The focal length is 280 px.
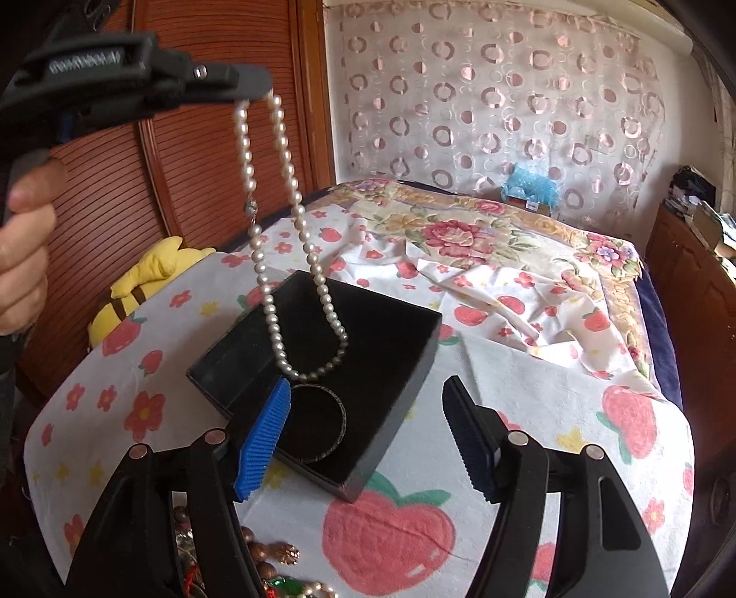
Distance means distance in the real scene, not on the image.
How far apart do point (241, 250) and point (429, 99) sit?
160.2 centimetres

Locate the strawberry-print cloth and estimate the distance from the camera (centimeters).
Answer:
(529,414), 18.0 centimeters

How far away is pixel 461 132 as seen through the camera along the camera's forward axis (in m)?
1.532

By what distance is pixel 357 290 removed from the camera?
21.2 cm

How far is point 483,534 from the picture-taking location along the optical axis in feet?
0.398

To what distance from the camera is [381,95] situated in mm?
1588

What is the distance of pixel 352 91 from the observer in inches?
64.63

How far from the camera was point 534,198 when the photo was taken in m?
1.460

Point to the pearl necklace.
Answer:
(312, 258)

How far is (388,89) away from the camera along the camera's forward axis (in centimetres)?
153.5

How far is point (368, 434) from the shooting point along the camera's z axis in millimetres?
182

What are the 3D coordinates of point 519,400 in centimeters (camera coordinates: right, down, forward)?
(11.9, 7.0, 19.1)

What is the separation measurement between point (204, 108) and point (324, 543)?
1.070 metres

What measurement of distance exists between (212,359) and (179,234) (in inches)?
31.81

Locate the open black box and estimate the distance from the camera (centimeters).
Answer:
(391, 331), 21.2 centimeters

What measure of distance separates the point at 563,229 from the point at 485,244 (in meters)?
0.431

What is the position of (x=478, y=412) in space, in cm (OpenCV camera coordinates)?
(3.7, 3.4, 8.4)

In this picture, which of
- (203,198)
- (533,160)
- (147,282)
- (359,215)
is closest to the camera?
(147,282)

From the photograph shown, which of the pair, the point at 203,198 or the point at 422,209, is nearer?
the point at 203,198

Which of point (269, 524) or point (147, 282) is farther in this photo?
point (147, 282)
